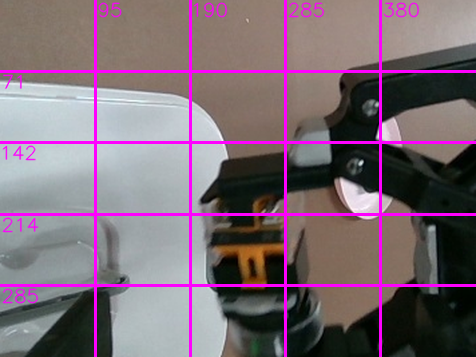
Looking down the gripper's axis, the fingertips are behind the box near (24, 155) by 5 inches.
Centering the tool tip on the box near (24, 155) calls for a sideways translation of 6 inches left.
